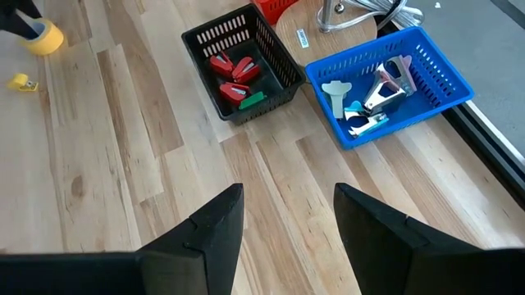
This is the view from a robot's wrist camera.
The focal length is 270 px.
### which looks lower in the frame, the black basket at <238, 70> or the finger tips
The finger tips

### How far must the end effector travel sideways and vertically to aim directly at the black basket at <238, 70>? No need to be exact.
52 mm to the left and 26 mm up

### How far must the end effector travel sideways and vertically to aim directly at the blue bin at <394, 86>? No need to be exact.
150 mm to the right and 10 mm up

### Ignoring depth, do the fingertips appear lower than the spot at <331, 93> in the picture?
Yes

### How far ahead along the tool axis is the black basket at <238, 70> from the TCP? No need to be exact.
Roughly 294 mm

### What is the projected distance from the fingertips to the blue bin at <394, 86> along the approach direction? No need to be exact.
Roughly 246 mm

